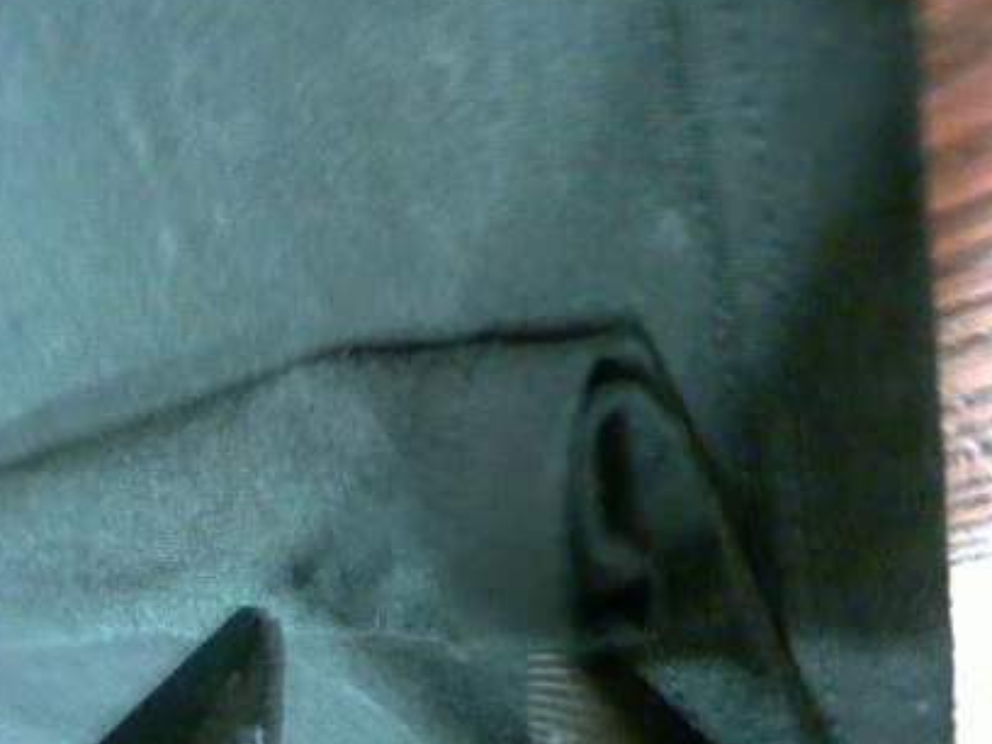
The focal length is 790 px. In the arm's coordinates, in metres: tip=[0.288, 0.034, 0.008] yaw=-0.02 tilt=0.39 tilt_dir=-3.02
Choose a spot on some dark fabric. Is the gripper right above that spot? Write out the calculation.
Dark fabric: pixel (176, 239)
Spot straight below the gripper: (434, 591)
Gap right in the image ≈ -0.038 m
Gap up in the image ≈ 0.041 m
Image right, in the arm's axes = (cos(yaw), sin(yaw)) = (cos(-0.02), sin(-0.02)) = (1.000, -0.020)
Image up, in the arm's axes = (-sin(yaw), cos(yaw)) = (0.020, 1.000)
Move = gap right · image right + gap up · image up = -0.038 · (1.000, -0.020) + 0.041 · (0.020, 1.000) = (-0.037, 0.042) m
Goal = tip + move = (0.288, 0.034) + (-0.037, 0.042) = (0.251, 0.076) m
Length of the move = √((-0.037)² + 0.042²) = 0.056 m
Lined up (within 0.02 m)? 0.056 ≥ 0.02, so no
